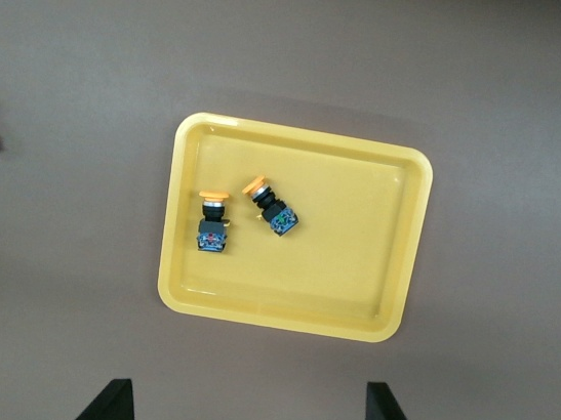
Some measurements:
The estimated width of the yellow tray seen at <331, 279> is 328 millimetres.
